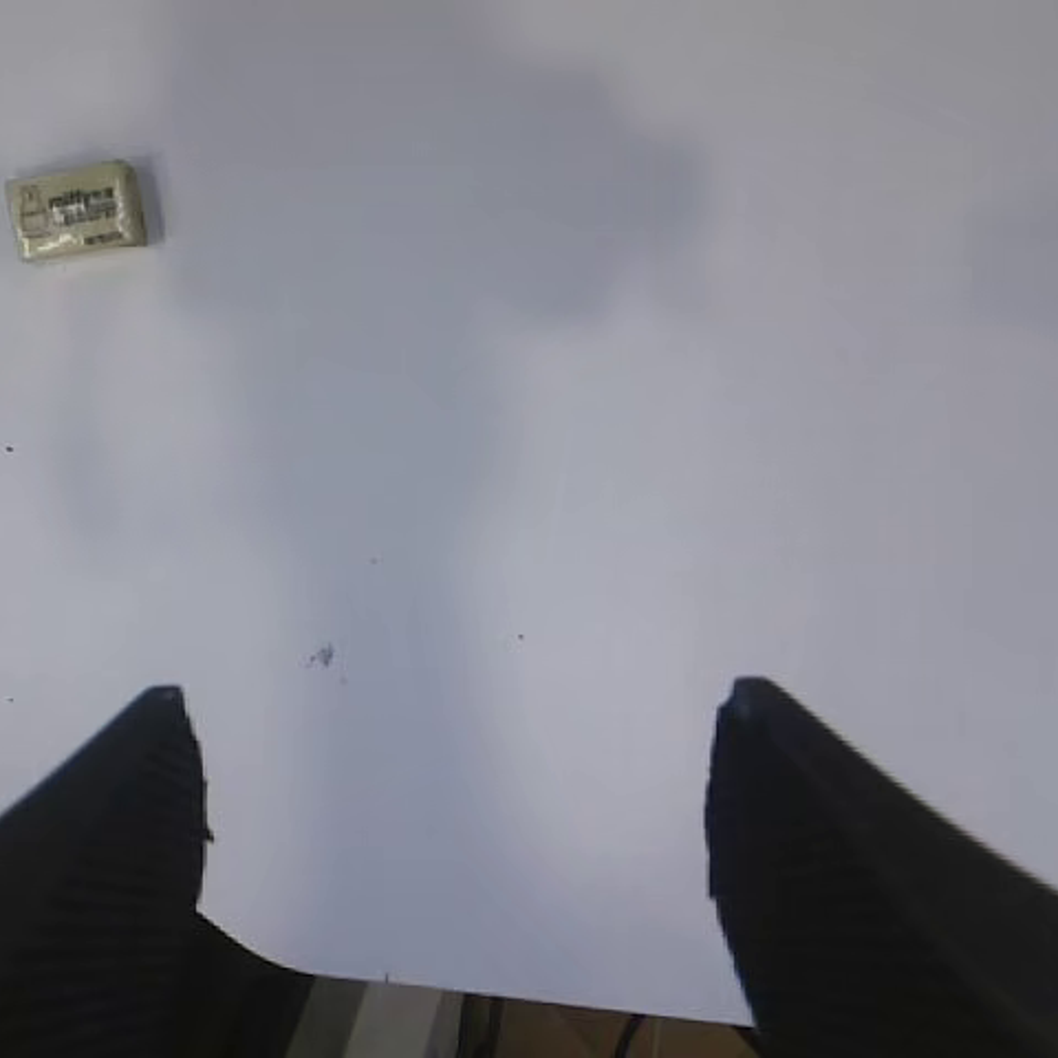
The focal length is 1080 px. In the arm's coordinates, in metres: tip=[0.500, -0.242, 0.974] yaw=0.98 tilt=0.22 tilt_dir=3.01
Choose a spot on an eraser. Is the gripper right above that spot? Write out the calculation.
Eraser: pixel (82, 210)
Spot straight below the gripper: (500, 432)
Offset right in the picture ≈ -0.111 m
Offset up in the picture ≈ 0.059 m
Picture right, in the arm's axes = (cos(yaw), sin(yaw)) = (cos(0.98), sin(0.98)) = (0.557, 0.830)
Picture up, in the arm's axes = (-sin(yaw), cos(yaw)) = (-0.830, 0.557)
Move = offset right × picture right + offset up × picture up = -0.111 × (0.557, 0.830) + 0.059 × (-0.830, 0.557) = (-0.111, -0.059) m
Goal = tip + move = (0.500, -0.242) + (-0.111, -0.059) = (0.389, -0.301) m
Distance to move = √((-0.111)² + (-0.059)²) = 0.126 m
Lined up (within 0.02 m)? 0.126 ≥ 0.02, so no
